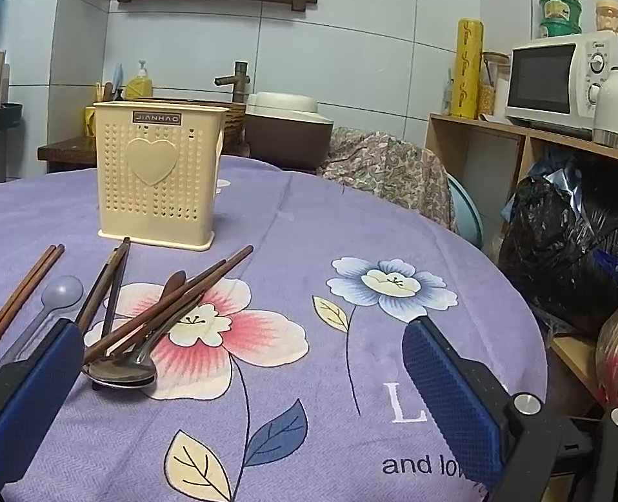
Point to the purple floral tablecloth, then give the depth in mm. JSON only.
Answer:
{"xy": [370, 370], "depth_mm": 276}

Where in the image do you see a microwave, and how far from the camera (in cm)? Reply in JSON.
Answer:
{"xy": [557, 86], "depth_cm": 83.2}

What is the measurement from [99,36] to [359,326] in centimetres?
140.1

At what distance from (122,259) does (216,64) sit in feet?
3.82

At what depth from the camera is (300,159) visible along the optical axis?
988 millimetres

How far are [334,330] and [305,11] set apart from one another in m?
1.32

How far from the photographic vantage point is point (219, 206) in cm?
58.0

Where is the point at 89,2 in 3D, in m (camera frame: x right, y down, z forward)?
(-0.714, -0.830, 0.990)

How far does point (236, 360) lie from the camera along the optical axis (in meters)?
0.27

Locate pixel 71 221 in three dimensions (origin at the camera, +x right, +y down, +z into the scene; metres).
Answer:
(-0.295, -0.032, 0.434)

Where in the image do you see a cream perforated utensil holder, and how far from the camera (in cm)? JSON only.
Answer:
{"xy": [159, 177], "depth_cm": 39.0}

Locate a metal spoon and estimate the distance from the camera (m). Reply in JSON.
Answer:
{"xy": [122, 373], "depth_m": 0.210}

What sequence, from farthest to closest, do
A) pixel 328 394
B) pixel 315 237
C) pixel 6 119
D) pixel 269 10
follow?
1. pixel 269 10
2. pixel 6 119
3. pixel 315 237
4. pixel 328 394

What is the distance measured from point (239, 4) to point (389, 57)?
592 mm

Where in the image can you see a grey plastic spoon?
(48, 312)

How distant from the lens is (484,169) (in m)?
1.38

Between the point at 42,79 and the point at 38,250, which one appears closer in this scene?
the point at 38,250

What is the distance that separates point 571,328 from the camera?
715mm

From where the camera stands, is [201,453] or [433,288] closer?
[201,453]

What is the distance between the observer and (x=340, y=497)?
0.17m

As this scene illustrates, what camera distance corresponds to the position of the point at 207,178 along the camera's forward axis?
39.8 centimetres

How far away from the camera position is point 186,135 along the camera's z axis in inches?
14.74
